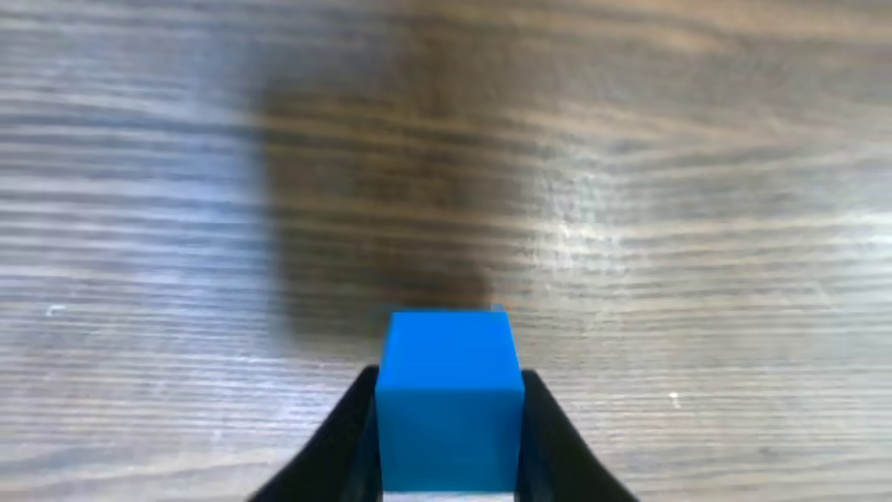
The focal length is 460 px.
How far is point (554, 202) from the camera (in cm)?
10.1
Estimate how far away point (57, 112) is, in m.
0.089
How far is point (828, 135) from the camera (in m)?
0.097
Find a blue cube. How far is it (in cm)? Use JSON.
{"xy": [450, 384], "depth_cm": 7.8}
